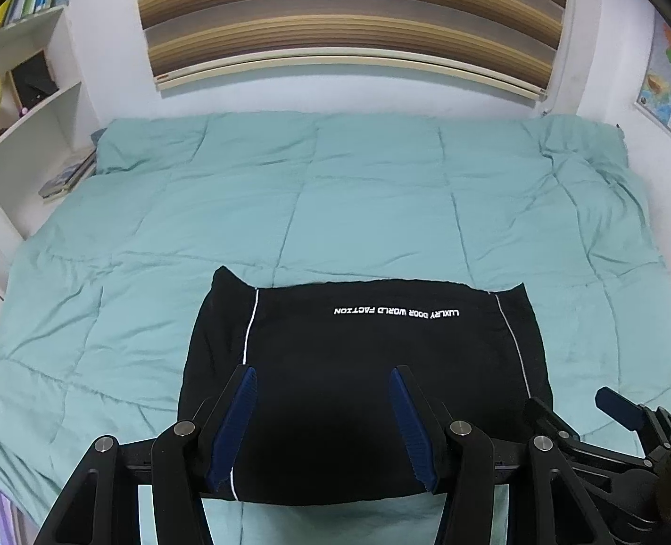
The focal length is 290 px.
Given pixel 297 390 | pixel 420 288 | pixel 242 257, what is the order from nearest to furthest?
pixel 297 390 → pixel 420 288 → pixel 242 257

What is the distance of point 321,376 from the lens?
13.39 inches

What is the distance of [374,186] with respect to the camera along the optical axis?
70.3cm

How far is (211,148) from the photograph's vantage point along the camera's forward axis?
0.795 meters

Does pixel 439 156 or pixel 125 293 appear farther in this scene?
pixel 439 156

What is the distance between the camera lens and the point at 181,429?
0.230ft

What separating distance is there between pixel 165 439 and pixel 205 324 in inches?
12.73

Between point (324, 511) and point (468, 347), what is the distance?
299 millimetres

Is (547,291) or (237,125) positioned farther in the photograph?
(237,125)

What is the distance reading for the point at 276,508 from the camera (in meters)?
0.262

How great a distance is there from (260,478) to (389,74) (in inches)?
43.11

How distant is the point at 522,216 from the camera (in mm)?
637

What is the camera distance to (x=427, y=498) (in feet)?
0.935

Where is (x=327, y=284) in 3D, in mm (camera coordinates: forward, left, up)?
(428, 12, -18)

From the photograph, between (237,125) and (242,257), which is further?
(237,125)

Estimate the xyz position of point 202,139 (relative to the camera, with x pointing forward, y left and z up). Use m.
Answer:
(0.817, 0.429, 0.445)

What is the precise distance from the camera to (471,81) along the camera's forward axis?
80.1 centimetres

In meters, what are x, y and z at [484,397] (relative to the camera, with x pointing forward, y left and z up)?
(0.335, -0.207, -0.168)

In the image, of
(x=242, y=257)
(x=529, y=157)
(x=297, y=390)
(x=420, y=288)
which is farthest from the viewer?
(x=529, y=157)

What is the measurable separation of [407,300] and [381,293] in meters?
0.039

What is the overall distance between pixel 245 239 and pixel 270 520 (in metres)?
0.511

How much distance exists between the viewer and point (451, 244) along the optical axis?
0.606 metres

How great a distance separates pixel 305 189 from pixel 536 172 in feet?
2.295
